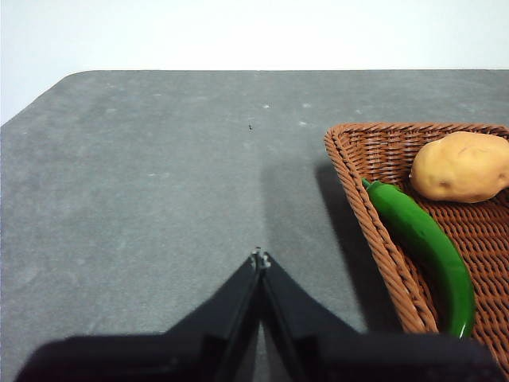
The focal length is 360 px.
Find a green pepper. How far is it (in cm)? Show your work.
Pixel: (414, 228)
Edge pixels: (390, 184), (472, 326)
Apparent size = sqrt((472 - 390)^2 + (326 - 184)^2) = 164 px
Actual size: about 12.6 cm
Distance = focal length * actual size / apparent size = 360 * 12.6 / 164 = 27.7 cm
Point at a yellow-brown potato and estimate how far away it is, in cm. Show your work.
Pixel: (464, 166)
Edge pixels: (457, 200), (462, 131)
Apparent size = sqrt((462 - 457)^2 + (200 - 131)^2) = 69 px
Actual size: about 6.3 cm
Distance = focal length * actual size / apparent size = 360 * 6.3 / 69 = 32.9 cm
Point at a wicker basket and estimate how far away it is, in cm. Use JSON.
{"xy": [377, 150], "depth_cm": 36.9}
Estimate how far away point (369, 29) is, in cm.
68.5
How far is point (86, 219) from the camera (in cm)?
33.0
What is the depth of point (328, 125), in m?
0.51
